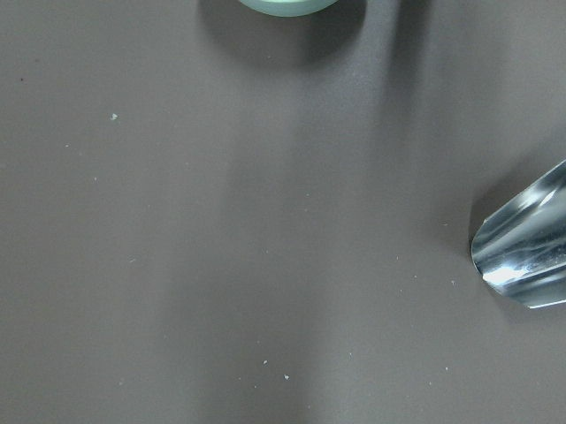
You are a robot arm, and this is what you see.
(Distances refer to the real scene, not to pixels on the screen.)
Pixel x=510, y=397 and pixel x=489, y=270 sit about 9.4 cm from each other.
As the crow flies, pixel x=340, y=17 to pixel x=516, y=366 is 29.7 cm.
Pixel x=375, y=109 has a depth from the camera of 31.6 cm.
